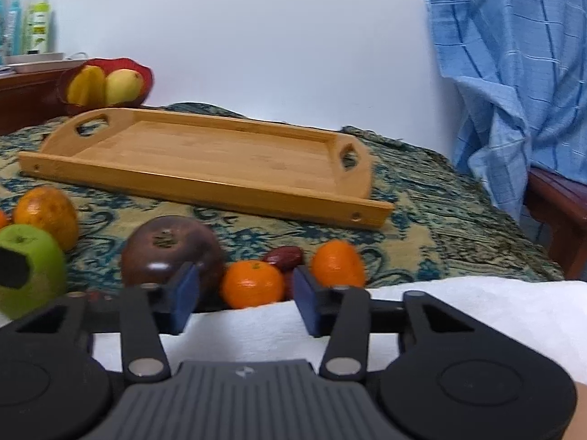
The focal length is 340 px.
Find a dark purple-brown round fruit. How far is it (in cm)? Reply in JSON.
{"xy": [168, 242], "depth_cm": 18.9}
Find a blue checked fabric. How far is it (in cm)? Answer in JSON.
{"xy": [505, 56], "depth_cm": 51.7}
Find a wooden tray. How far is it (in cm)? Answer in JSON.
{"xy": [246, 166], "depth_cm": 37.9}
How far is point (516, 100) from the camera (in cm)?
49.4
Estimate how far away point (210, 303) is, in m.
0.199
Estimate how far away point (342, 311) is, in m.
0.082
